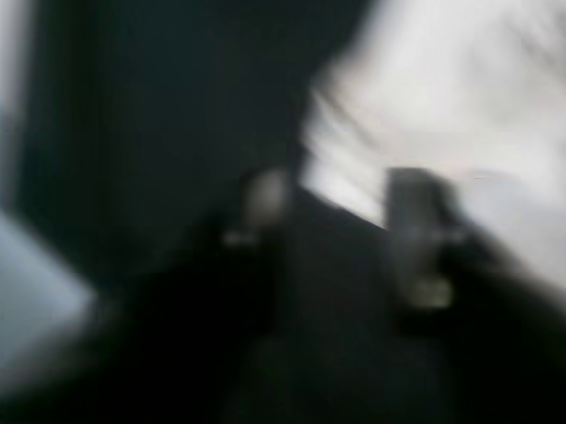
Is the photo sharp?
No, it's very blurry.
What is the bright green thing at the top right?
It's white, not green.
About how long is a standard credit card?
A standard credit card is about 8.6 cm long.
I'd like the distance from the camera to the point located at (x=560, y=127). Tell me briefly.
The scene depth at the point located at (x=560, y=127) is 0.142m.
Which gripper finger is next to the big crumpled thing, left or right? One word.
Right
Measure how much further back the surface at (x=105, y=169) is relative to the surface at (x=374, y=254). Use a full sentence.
Along the optical axis, the surface at (x=105, y=169) lies beyond the surface at (x=374, y=254) by 0.151m.
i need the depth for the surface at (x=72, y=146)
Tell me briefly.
The surface at (x=72, y=146) appears at a camera distance of 0.394m.
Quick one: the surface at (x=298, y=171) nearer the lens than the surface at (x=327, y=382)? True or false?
True
